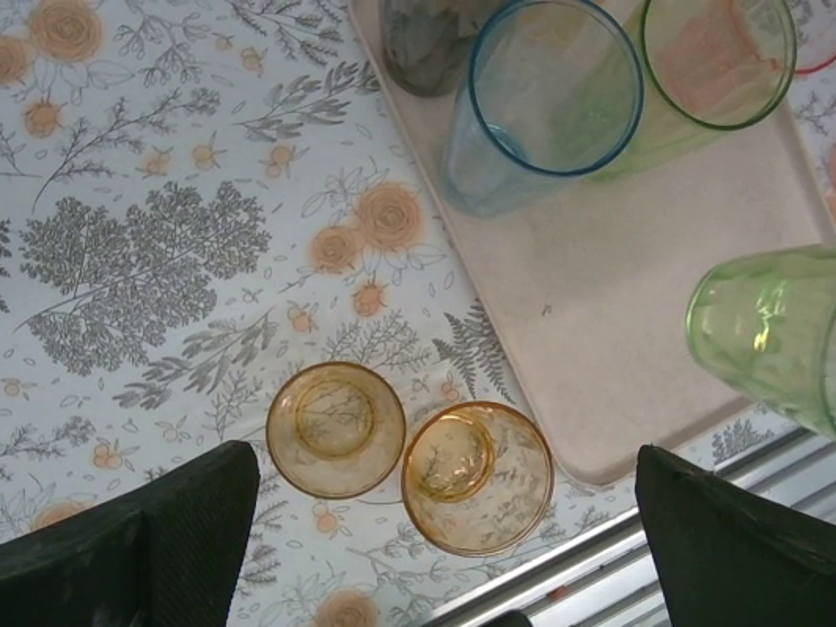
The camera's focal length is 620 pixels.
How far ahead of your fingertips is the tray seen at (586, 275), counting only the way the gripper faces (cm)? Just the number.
24.9
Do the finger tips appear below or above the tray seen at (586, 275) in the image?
below
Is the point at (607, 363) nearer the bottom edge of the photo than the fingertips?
no
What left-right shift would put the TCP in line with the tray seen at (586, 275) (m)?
right by 0.098
